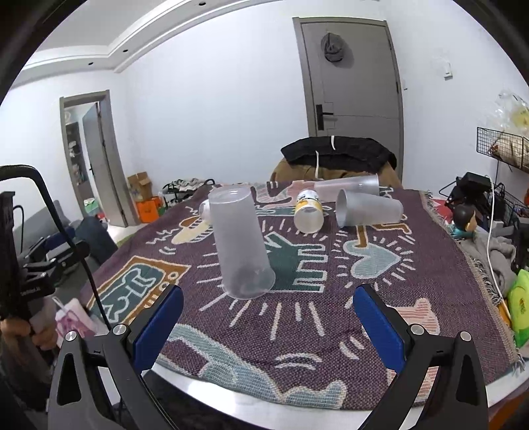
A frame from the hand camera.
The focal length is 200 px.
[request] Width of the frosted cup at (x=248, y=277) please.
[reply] approximately 6.5cm
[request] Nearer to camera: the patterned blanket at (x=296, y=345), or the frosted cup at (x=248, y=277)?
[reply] the patterned blanket
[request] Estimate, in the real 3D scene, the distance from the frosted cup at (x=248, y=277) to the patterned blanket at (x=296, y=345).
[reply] approximately 11.5cm
